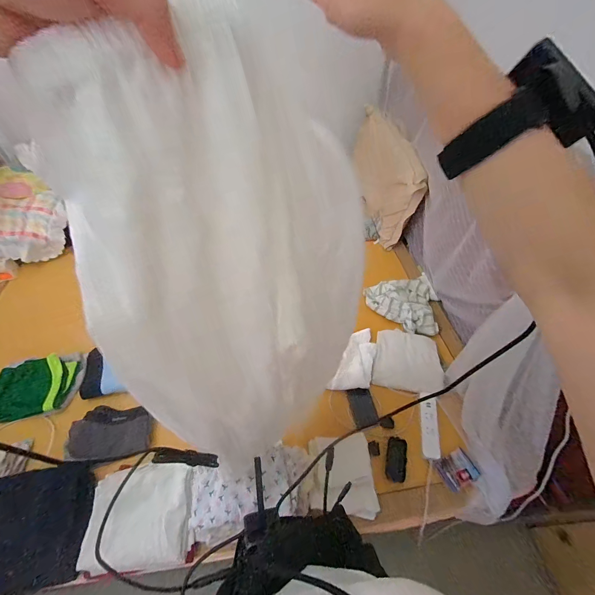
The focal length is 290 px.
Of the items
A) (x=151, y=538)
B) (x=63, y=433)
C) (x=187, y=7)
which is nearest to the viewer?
(x=187, y=7)

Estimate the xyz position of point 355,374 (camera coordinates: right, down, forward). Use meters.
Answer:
(0.189, 0.249, 0.954)

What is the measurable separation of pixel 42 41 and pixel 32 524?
103.3cm

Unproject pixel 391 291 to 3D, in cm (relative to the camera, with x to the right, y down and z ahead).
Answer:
(36.9, -2.3, 115.9)

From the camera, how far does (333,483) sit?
0.752 meters

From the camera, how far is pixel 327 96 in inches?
45.13

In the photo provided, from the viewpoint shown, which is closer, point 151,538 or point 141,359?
point 141,359

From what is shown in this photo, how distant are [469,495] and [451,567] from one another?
0.161 meters

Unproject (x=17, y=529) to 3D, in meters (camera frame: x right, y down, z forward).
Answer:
(-0.672, 0.557, 0.705)

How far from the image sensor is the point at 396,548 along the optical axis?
2.288 ft

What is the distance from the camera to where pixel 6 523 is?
0.707 metres

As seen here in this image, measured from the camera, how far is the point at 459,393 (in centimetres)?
85.5

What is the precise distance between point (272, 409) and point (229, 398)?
0.456 feet

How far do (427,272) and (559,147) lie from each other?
41.27 inches

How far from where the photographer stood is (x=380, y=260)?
136.4 centimetres

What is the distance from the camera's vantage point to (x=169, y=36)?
155 mm

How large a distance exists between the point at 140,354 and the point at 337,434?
30.80 inches

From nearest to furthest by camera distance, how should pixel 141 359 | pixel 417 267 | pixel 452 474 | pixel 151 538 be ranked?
pixel 141 359 < pixel 151 538 < pixel 452 474 < pixel 417 267

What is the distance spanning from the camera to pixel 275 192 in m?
0.250

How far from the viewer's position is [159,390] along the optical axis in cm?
25.5

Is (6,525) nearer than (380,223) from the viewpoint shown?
Yes

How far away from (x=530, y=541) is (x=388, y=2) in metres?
0.992

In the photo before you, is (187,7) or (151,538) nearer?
(187,7)
